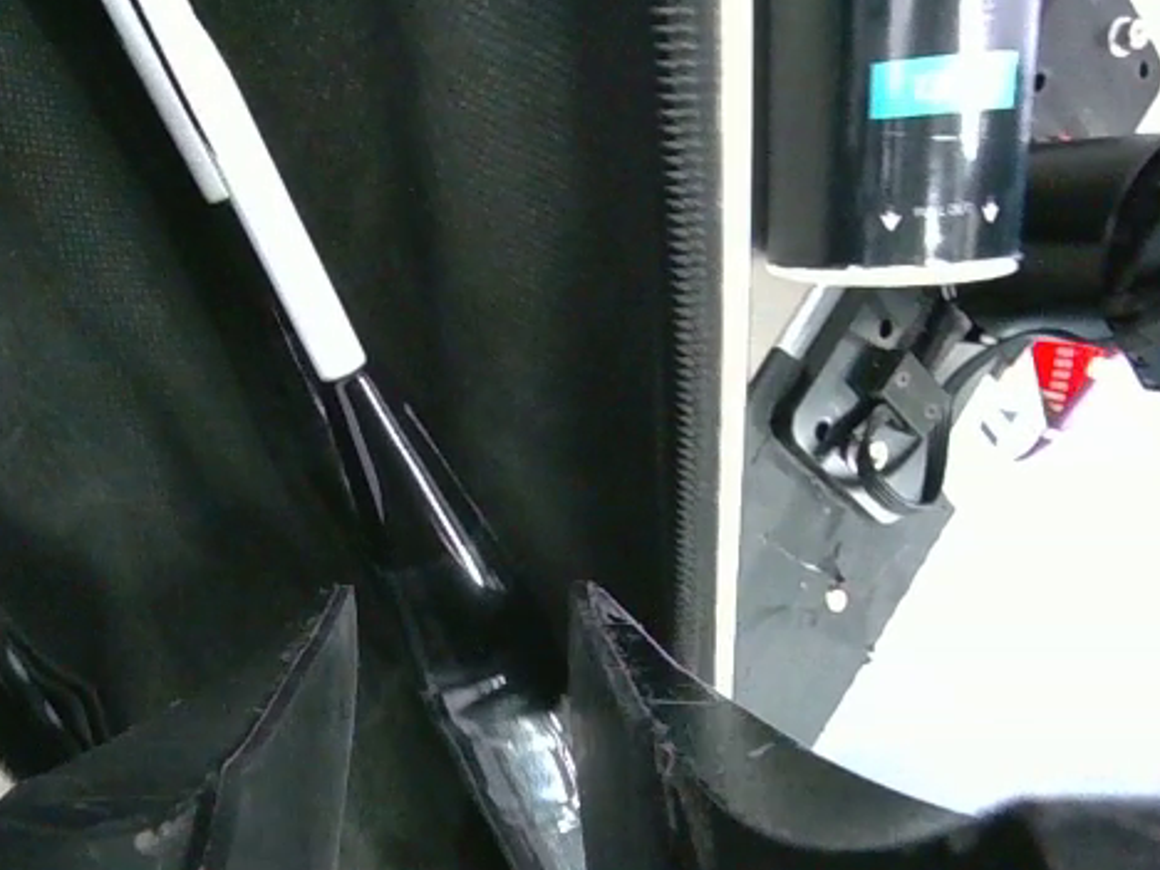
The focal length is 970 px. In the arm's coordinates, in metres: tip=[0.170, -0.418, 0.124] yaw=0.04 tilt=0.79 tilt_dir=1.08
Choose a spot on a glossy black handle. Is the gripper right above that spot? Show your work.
Glossy black handle: pixel (501, 734)
Where the gripper would land: (457, 612)
Gap right in the image: about 0.006 m
Gap up in the image: about -0.020 m
Image right, in the arm's axes = (cos(yaw), sin(yaw)) = (cos(0.04), sin(0.04)) = (0.999, 0.040)
Image up, in the arm's axes = (-sin(yaw), cos(yaw)) = (-0.040, 0.999)
Move = gap right * image right + gap up * image up = 0.006 * (0.999, 0.040) + (-0.020) * (-0.040, 0.999) = (0.007, -0.020) m
Goal = tip + move = (0.170, -0.418) + (0.007, -0.020) = (0.177, -0.438) m
Distance to move = sqrt(0.007^2 + (-0.020)^2) = 0.021 m
Lined up (within 0.02 m)? 0.021 >= 0.02, so no
